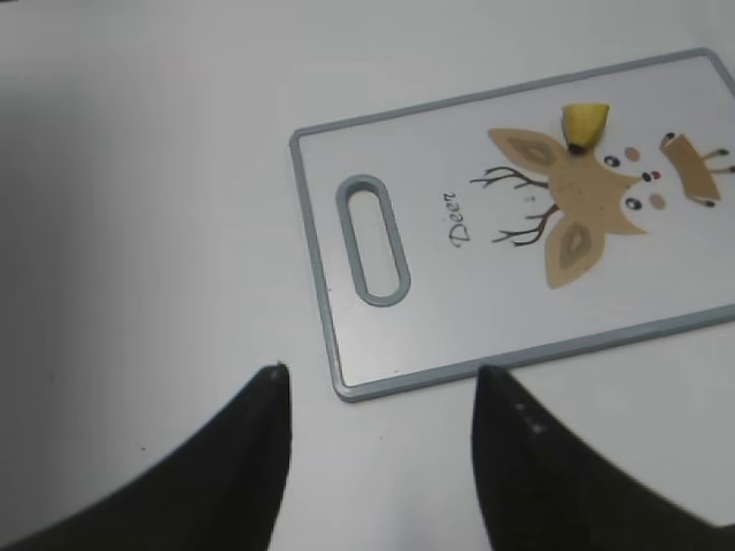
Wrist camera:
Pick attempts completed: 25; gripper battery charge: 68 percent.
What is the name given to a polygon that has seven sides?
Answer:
A polygon with seven sides is called a heptagon.
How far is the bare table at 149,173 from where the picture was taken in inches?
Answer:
17.8
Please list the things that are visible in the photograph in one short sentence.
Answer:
A board with a handle slot, a small yellow object and two dark gripper fingers are visible.
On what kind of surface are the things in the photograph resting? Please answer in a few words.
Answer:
A plain white surface.
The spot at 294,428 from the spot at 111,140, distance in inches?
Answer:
11.2
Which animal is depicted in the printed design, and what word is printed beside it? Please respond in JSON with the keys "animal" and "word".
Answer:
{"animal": "deer", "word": "Deer"}
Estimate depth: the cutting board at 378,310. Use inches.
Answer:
15.2
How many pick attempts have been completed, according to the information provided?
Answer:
A total of 25 pick attempts have been completed.
